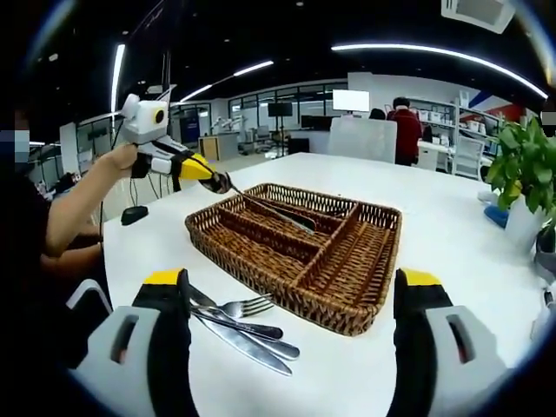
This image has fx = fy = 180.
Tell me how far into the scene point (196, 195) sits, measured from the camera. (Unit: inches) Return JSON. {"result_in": 23.1}
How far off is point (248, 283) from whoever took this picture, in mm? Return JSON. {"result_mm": 232}
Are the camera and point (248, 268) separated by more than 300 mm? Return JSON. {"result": false}
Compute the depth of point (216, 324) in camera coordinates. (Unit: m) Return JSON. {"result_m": 0.167}
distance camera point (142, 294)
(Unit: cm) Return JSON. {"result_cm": 6.1}
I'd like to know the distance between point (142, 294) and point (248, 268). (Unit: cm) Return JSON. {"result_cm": 16.8}
